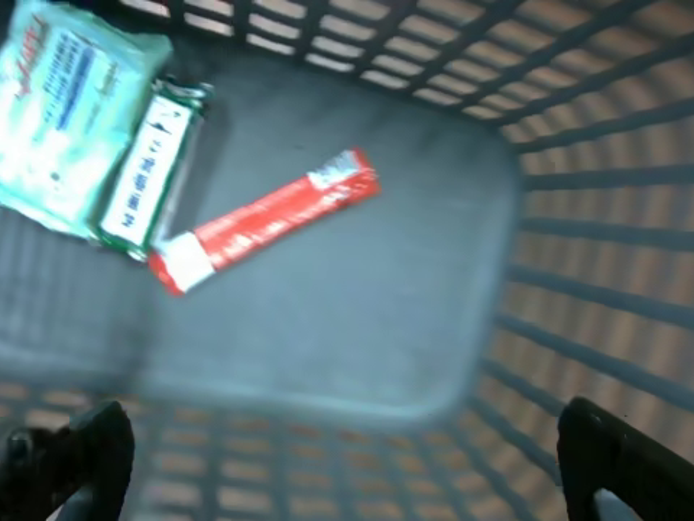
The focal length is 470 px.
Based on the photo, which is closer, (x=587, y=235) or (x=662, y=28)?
(x=662, y=28)

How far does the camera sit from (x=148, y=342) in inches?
11.96

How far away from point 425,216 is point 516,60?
0.125 meters

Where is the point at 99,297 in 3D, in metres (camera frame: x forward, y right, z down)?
(0.295, -0.156, 0.023)

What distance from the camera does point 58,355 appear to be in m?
0.294

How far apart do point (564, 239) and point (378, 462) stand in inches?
7.15

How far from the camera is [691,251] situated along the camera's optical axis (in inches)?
8.24

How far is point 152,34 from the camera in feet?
0.885

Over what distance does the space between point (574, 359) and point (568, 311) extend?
0.028 m

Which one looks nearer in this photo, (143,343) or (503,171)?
(143,343)

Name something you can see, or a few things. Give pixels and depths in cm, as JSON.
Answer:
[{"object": "red stick packet", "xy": [263, 219], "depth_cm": 30.5}, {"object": "slim green-and-white box", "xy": [151, 165], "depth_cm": 26.7}, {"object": "pale green pack", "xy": [55, 112], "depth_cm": 25.8}, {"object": "grey basket", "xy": [636, 217], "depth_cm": 24.0}]

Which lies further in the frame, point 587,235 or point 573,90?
point 587,235

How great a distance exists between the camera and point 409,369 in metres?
0.342

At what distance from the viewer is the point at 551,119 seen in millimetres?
279

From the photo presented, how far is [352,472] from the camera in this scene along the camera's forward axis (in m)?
0.278

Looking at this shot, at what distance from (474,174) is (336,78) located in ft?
0.386

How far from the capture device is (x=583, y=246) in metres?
0.274

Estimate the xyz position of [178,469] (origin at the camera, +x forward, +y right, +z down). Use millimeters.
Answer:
(241, -87, 108)
